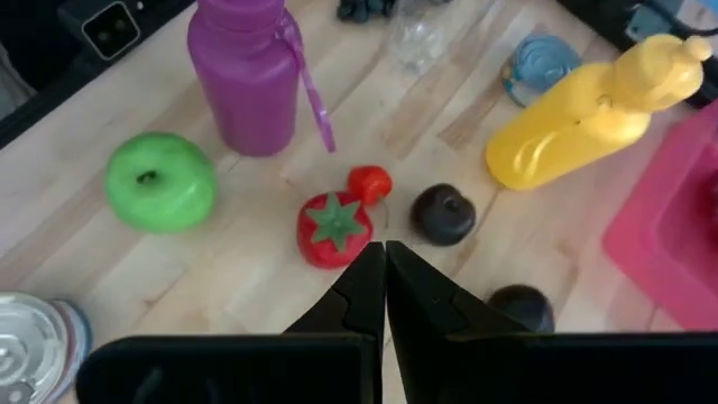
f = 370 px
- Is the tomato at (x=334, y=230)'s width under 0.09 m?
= yep
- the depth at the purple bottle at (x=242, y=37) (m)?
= 0.206
